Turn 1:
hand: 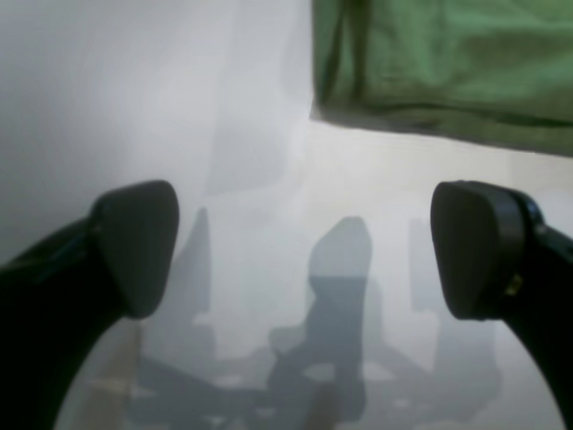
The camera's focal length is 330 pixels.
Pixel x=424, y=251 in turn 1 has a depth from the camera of six inches.
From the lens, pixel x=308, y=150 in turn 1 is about six inches away.
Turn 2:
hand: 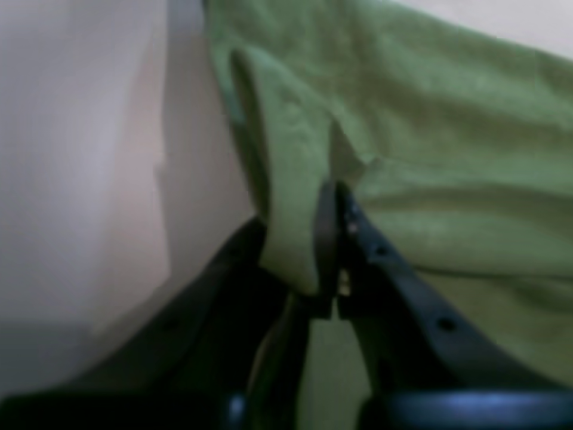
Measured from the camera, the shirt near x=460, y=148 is six inches away.
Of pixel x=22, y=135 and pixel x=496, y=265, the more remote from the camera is pixel x=496, y=265.
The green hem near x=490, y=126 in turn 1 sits six inches from the camera.
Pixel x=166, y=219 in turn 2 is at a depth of five inches.
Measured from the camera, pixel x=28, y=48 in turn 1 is five inches away.
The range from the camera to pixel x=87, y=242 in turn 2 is four inches.
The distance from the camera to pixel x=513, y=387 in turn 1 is six inches.
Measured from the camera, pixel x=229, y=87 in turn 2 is five inches away.
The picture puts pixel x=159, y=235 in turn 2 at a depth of four inches.
